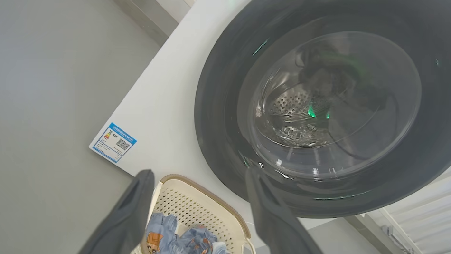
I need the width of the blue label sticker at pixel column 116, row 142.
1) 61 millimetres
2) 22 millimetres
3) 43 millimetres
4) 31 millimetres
1
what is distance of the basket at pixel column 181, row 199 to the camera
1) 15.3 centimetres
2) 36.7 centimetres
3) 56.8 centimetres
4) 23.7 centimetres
3
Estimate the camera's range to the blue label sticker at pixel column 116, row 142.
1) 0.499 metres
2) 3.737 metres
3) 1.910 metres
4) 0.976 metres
1
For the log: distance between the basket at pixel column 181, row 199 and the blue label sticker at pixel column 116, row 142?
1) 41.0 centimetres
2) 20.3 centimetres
2
